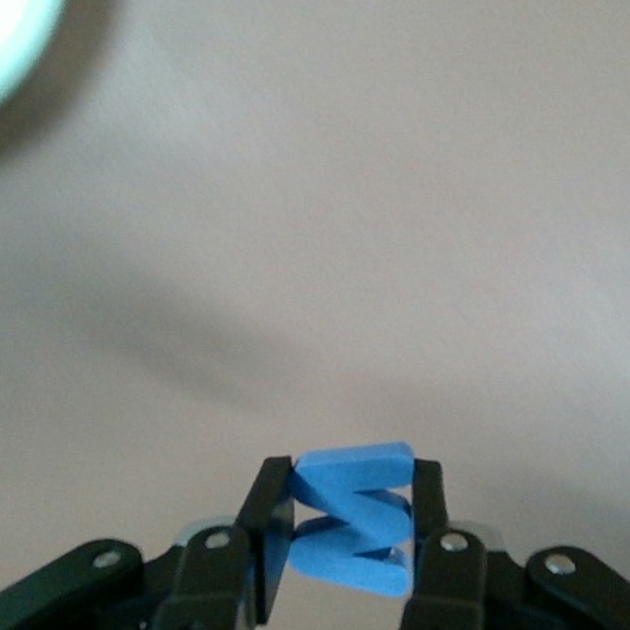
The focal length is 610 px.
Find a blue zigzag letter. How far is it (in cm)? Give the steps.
Pixel: (347, 547)
Edges: (350, 586), (353, 446)
Size in pixels = sqrt((353 - 350)**2 + (586 - 446)**2) = 140 px
True size ~ 3.6 cm
Depth = focal length * true size / size in pixels = 610 * 3.6 / 140 = 15.7 cm
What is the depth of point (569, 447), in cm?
30.0
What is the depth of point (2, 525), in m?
0.29
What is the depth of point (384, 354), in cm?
29.2
